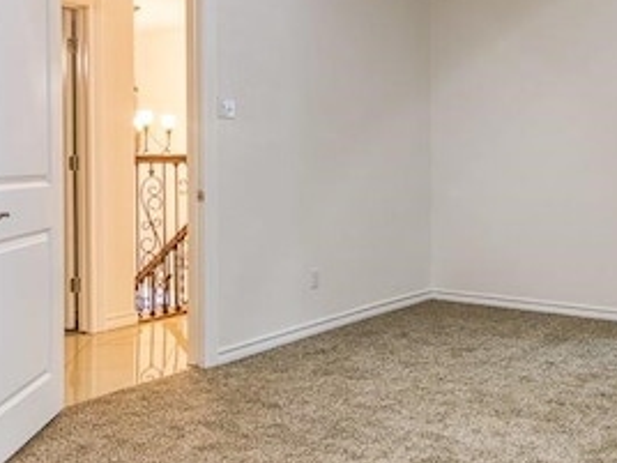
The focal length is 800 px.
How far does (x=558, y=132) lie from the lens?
17.6 ft

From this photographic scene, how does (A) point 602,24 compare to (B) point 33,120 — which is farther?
(A) point 602,24

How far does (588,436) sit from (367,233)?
106 inches

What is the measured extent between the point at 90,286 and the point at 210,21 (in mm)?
2081

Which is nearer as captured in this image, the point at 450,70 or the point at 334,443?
the point at 334,443

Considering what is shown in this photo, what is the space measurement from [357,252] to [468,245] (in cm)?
100

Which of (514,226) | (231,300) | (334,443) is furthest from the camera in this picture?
(514,226)

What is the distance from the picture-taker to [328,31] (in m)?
5.09

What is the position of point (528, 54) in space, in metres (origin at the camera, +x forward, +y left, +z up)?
(5.49, -1.55, 1.25)

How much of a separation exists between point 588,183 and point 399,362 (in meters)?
2.02

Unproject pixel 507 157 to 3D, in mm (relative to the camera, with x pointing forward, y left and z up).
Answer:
(5656, -1445, 533)

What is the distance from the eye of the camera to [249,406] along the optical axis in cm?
359

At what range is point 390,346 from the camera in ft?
15.1

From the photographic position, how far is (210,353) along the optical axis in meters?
4.32

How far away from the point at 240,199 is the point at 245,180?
0.36ft

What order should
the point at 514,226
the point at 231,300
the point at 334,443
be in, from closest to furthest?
the point at 334,443
the point at 231,300
the point at 514,226

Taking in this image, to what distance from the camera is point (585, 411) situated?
331 centimetres

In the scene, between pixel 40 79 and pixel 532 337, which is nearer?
pixel 40 79

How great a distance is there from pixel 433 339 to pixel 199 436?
192 centimetres

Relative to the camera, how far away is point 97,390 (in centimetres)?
401

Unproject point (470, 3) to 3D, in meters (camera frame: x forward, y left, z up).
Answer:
(5.78, -1.20, 1.67)

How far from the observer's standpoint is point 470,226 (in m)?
5.89

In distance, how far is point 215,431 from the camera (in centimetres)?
328
